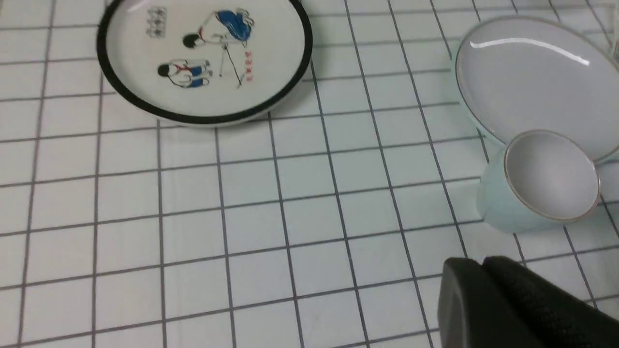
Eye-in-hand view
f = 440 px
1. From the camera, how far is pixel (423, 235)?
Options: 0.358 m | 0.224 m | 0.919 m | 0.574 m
0.358 m
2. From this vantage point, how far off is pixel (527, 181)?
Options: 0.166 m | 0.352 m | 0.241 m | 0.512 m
0.352 m
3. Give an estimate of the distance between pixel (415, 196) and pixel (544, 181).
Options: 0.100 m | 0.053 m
0.100 m
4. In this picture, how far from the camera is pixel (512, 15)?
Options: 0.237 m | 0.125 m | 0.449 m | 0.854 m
0.449 m
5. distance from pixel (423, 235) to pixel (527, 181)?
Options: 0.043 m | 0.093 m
0.093 m
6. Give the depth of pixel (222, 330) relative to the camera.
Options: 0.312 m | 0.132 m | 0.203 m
0.312 m
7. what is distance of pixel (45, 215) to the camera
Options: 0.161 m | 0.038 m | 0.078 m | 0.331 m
0.331 m
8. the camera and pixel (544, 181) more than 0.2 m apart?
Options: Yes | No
Yes
